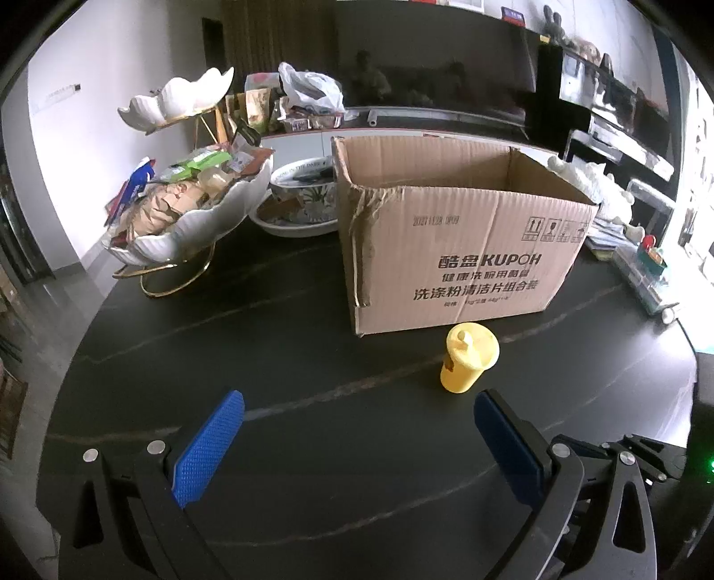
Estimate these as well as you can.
What's the depth of the surface at 182,147 in this frame?
1) 210.6 centimeters 2) 305.9 centimeters 3) 444.4 centimeters
Answer:
1) 210.6 centimeters
Using depth, how far is the surface at 478,321 from the surface at 560,173?
1) 22.0 centimeters 2) 75.8 centimeters 3) 40.8 centimeters
Answer:
3) 40.8 centimeters
distance from camera to the surface at 444,520?
1) 8.4 centimeters 2) 15.1 centimeters
Answer:
2) 15.1 centimeters
